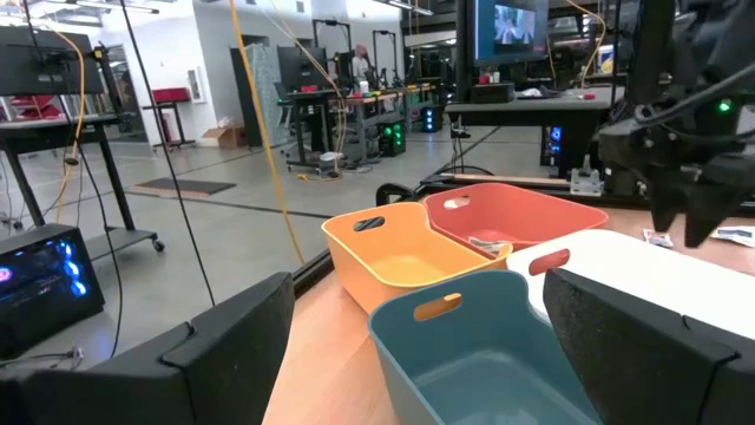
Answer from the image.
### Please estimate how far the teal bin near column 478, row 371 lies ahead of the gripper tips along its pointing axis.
roughly 17.0 cm

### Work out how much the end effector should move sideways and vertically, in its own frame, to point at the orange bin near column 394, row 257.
right by 0.8 cm, down by 18.5 cm

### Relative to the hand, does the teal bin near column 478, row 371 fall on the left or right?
right

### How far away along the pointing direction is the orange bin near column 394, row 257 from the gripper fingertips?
roughly 39.3 cm

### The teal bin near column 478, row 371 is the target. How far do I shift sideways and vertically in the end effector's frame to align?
right by 7.4 cm, down by 18.5 cm

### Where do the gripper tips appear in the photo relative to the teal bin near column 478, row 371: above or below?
above

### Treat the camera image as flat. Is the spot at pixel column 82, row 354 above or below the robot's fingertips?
below

